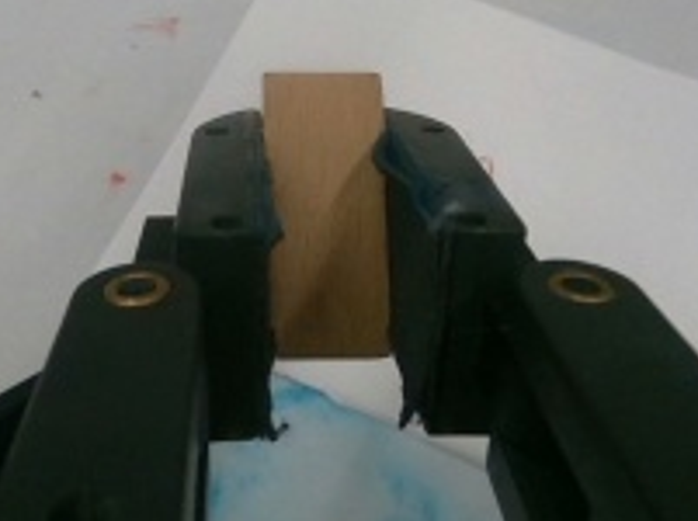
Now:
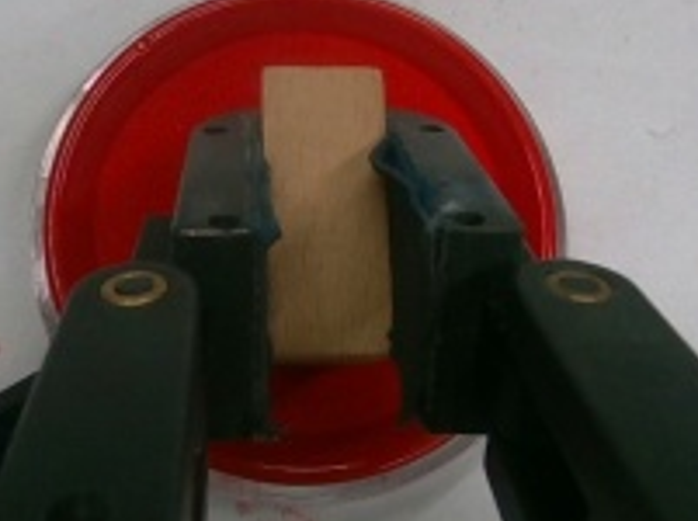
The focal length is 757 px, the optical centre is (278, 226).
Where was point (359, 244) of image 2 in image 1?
moved
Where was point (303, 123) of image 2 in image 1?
moved
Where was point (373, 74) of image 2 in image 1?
moved
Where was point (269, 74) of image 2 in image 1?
moved
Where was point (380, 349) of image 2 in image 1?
moved
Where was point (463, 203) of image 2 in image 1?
on the gripper
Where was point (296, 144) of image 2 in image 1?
moved
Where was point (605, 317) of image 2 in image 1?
on the gripper
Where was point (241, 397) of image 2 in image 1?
on the gripper
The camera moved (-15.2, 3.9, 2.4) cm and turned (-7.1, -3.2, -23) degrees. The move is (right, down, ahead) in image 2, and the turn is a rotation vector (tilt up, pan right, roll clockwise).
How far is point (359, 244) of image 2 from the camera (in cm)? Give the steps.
Same point in image 1: it moved, so can't triangulate
Depth by eye ≈ 10.1 cm
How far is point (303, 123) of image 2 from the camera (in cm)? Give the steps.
Same point in image 1: it moved, so can't triangulate
Depth by eye ≈ 10.3 cm
